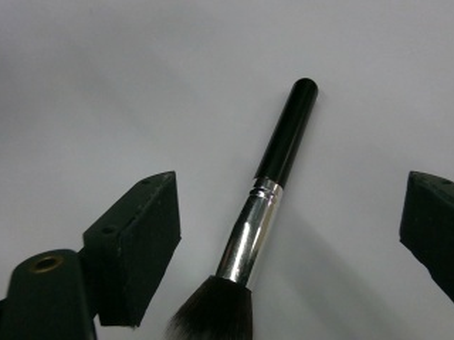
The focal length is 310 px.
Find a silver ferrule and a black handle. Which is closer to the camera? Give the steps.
Silver ferrule: at (237, 267), depth ≈ 12.9 cm
Black handle: at (283, 145), depth ≈ 16.4 cm
Depths: 12.9 < 16.4
Closer to the camera: silver ferrule
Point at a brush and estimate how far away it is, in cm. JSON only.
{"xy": [212, 316], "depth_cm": 11.5}
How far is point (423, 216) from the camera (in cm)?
8.5
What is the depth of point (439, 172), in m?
0.173
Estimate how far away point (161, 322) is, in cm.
13.5
